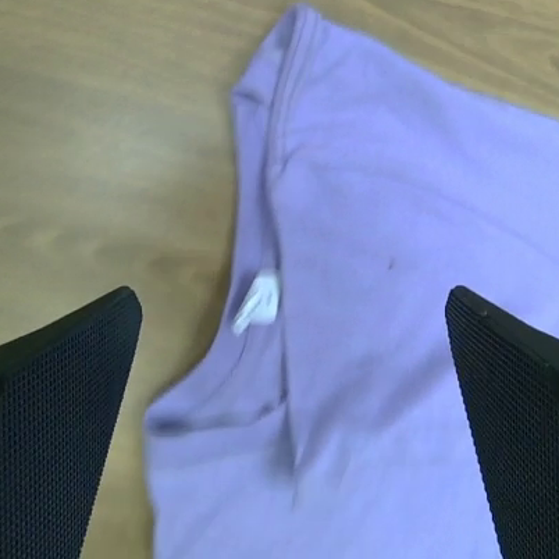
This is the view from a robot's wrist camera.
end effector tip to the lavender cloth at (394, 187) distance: 6.4in.
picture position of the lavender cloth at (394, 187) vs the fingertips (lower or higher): Higher.
